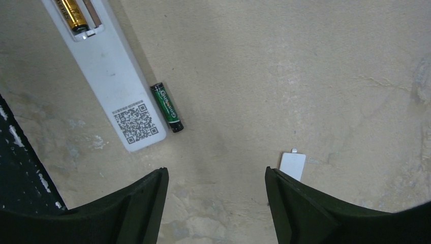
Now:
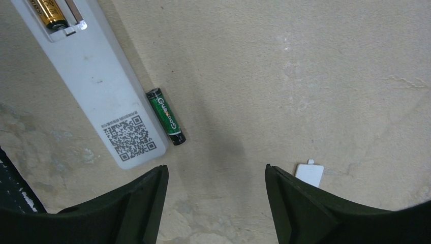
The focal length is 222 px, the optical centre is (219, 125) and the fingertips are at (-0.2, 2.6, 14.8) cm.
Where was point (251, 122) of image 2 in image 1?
[241, 114]
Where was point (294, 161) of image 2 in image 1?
[279, 150]
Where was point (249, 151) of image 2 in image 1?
[239, 140]
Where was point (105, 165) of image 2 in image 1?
[112, 151]
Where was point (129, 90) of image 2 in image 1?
[137, 82]
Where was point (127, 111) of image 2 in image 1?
[135, 100]
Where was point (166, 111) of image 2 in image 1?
[167, 102]
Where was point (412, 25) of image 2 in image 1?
[375, 32]
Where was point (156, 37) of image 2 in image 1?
[160, 40]
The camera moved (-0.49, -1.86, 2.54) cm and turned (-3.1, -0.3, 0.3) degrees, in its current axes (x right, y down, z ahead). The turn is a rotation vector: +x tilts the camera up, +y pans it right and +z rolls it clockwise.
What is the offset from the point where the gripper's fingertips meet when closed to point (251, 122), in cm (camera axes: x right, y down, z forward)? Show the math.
In image 1: (241, 114)
Lens distortion: small
With the camera's turn undone = (241, 114) rotated by (3.1, 0.3, -0.3) degrees = (242, 102)
Disparity in y = 102 − 122 = -20 px
Pixels from centre = 102 − 125 = -23 px
Depth = (focal length × move down − pixels from centre × move ahead) / disparity = (222 × (-1.86) − (-23) × 2.54) / (-20) = (-412.92 − (-58.42)) / (-20) = -354.5 / (-20) = 17.7 cm
Right of the camera = (x − centre x) × depth / focal length = (251 − 219) × 17.7 / 222 = 2.6 cm
Down from the camera = (y − centre y) × depth / focal length = (122 − 125) × 17.7 / 222 = -0.2 cm
From the fingertips = (right, down, depth) − fingertips = (2.6, -0.2, 17.7) − (-0.2, 2.6, 14.8) = (2.8, -2.8, 2.9) cm
Is that point where the fingertips would close? no
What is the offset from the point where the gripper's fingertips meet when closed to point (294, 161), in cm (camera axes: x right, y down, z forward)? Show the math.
In image 1: (279, 150)
Lens distortion: small
With the camera's turn undone = (279, 150) rotated by (3.1, 0.3, -0.3) degrees = (280, 138)
Disparity in y = 138 − 161 = -23 px
Pixels from centre = 138 − 125 = 13 px
Depth = (focal length × move down − pixels from centre × move ahead) / disparity = (222 × (-1.86) − 13 × 2.54) / (-23) = (-412.92 − 33.02) / (-23) = -445.94 / (-23) = 19.4 cm
Right of the camera = (x − centre x) × depth / focal length = (294 − 219) × 19.4 / 222 = 6.6 cm
Down from the camera = (y − centre y) × depth / focal length = (161 − 125) × 19.4 / 222 = 3.1 cm
From the fingertips = (right, down, depth) − fingertips = (6.6, 3.1, 19.4) − (-0.2, 2.6, 14.8) = (6.8, 0.5, 4.6) cm
Is that point where the fingertips would close? no
